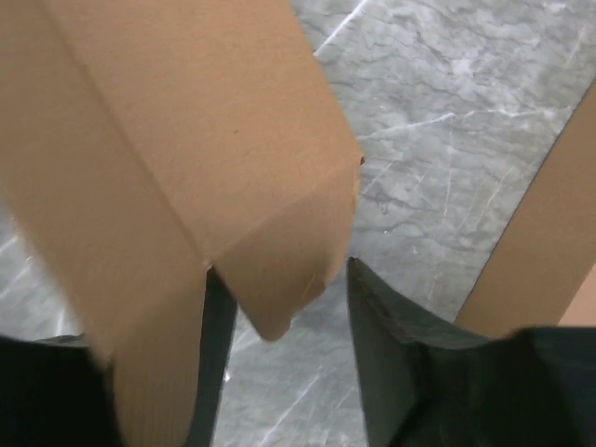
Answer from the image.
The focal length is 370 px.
- how far past pixel (339, 64) is pixel (454, 281), depth-wise
A) 5.5 cm
B) 9.4 cm
C) 3.2 cm
- C) 3.2 cm
- Is pixel (108, 394) farther from the camera than pixel (489, 180), or is it the other way around?
A) pixel (489, 180)
B) pixel (108, 394)
- A) pixel (489, 180)
- How far is pixel (496, 142) from me, looking through this camera?
A) 23.3 cm
B) 35.7 cm
- A) 23.3 cm
- What's the distance to pixel (458, 237) from the camera position?
A) 5.0 cm
B) 23.5 cm
C) 8.4 cm
D) 14.0 cm
- B) 23.5 cm
- Give the depth of pixel (318, 366) relative to the camera.
A) 11.4 cm
B) 22.3 cm
- B) 22.3 cm
- Please estimate how far pixel (318, 366) lies from pixel (496, 142).
A) 29.0 cm
B) 18.1 cm
C) 11.3 cm
- B) 18.1 cm
